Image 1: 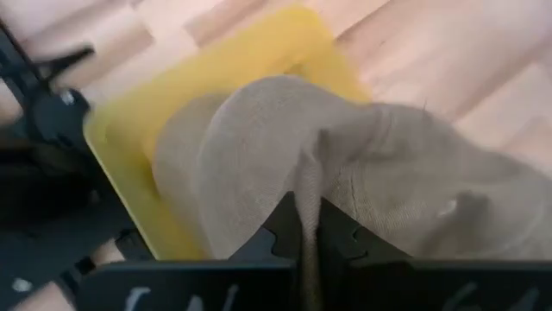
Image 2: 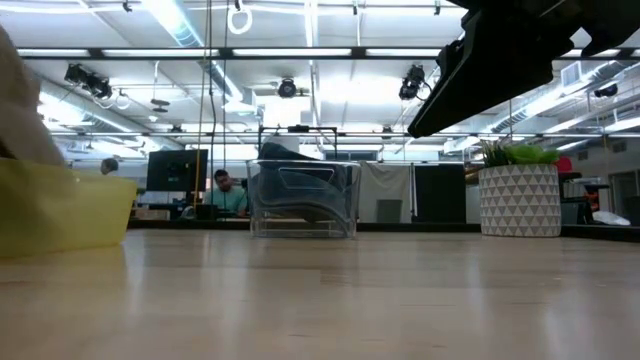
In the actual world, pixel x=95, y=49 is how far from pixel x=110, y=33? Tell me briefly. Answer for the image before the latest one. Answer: distance from pixel x=95, y=49 to pixel x=110, y=33 is roughly 2.1 cm
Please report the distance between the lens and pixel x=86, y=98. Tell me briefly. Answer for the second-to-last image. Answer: Pixel x=86, y=98 is at a depth of 25.6 cm.
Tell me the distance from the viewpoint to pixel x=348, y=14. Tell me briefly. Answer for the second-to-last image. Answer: Pixel x=348, y=14 appears at a camera distance of 27.2 cm.
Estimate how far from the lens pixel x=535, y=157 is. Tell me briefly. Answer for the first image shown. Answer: The range from the camera to pixel x=535, y=157 is 27.8 cm.
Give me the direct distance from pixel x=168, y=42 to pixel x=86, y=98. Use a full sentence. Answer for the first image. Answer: Pixel x=86, y=98 lies at a distance from pixel x=168, y=42 of about 9.1 cm.
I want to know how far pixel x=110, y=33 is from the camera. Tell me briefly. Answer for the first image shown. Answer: The depth at pixel x=110, y=33 is 26.0 cm.
